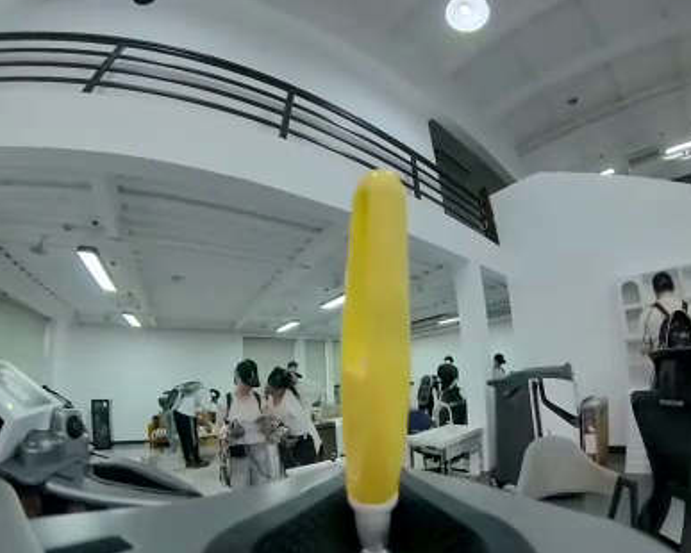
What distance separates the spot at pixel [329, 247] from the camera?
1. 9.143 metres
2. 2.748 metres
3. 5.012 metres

2. 2.748 metres

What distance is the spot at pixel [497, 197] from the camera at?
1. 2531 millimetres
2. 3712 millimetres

2. 3712 millimetres

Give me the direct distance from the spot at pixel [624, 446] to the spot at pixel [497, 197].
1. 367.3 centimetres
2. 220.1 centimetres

1. 367.3 centimetres

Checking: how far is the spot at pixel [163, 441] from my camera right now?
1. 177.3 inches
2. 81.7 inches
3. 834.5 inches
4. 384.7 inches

1. 177.3 inches

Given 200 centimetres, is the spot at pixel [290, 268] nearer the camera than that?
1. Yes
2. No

2. No

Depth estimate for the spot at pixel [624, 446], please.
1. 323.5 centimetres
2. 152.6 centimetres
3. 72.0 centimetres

2. 152.6 centimetres

